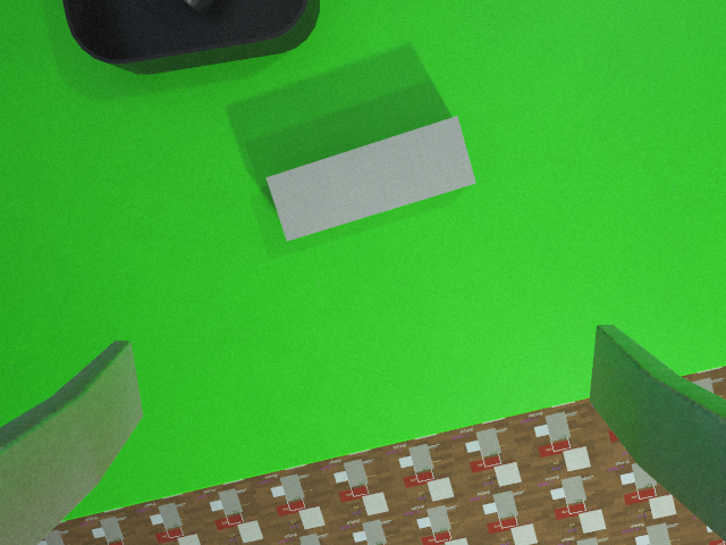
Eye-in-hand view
What's farther from the viewpoint: the block at (372, 178) or the surface at (312, 529)? the surface at (312, 529)
What's the camera depth reading for the surface at (383, 245)? about 41.6 centimeters
How far from the camera would you say the surface at (131, 251) is? about 43.2 centimeters
Depth check: is the surface at (172, 531) in front of the surface at (322, 78) from the camera's point of view? (Y/N) N
Who is nearer to the camera, the surface at (635, 516) or the surface at (412, 49)? the surface at (412, 49)
What's the spatial distance between the block at (372, 178) and the surface at (131, 251)? about 19.4 centimeters
Judging from the image, how far is the surface at (322, 78) from the surface at (383, 245)? about 12.4 centimeters
What's the length of the vector from the surface at (412, 49) to the surface at (172, 531)? about 134.5 centimeters
